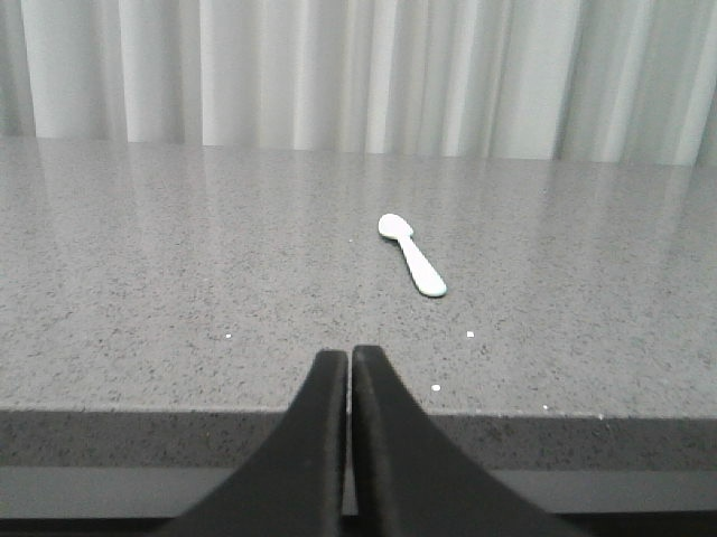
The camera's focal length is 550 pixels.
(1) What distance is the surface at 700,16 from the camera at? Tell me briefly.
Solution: About 85.5 cm from the camera.
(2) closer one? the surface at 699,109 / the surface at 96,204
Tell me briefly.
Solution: Going with the surface at 96,204.
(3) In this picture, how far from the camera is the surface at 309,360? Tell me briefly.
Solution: Its depth is about 33.5 cm.
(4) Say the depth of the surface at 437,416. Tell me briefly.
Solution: The depth is 29.7 cm.
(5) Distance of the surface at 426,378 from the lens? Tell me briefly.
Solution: About 32.4 cm from the camera.
